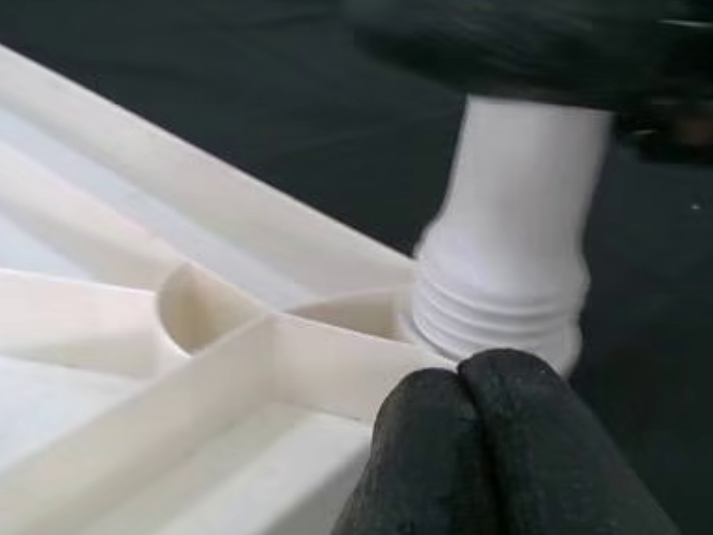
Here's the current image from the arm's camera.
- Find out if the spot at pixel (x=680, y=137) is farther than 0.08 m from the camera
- yes
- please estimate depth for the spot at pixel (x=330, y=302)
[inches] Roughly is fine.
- approximately 10 in
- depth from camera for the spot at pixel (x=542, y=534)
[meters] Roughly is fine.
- approximately 0.06 m
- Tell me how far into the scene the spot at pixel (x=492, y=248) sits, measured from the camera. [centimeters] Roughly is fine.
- approximately 21 cm
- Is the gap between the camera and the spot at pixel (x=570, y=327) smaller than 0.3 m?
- yes
